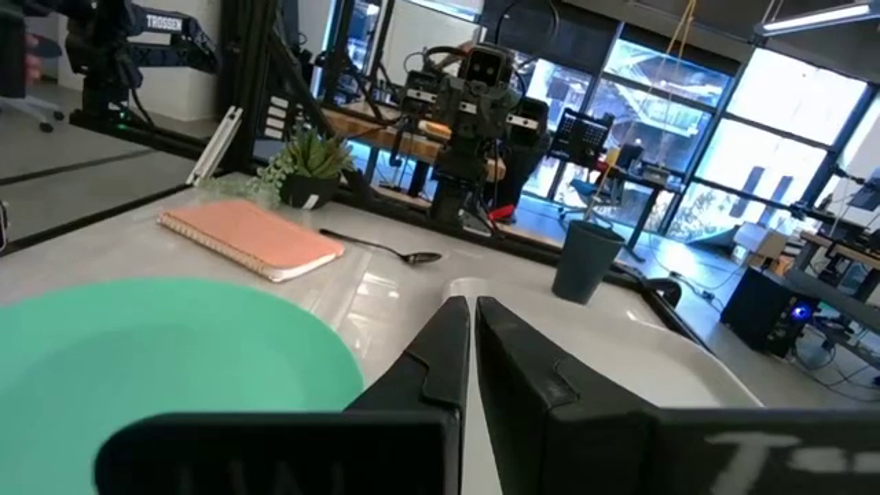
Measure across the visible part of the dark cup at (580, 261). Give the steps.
Physical size ≈ 6.4 cm
Edges: (561, 255), (606, 270)
Size in the image = sqrt((606 - 561)^2 + (270 - 255)^2) = 47 px
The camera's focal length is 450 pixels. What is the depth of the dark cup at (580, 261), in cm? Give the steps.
Distance from the camera = focal length * physical size / size in the image = 450 * 6.4 / 47 = 61.3 cm
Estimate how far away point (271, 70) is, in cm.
69.0
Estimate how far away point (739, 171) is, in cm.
427.0
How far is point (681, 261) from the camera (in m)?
4.045
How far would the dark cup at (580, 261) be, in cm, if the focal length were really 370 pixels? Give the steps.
Distance from the camera = focal length * physical size / size in the image = 370 * 6.4 / 47 = 50.4 cm
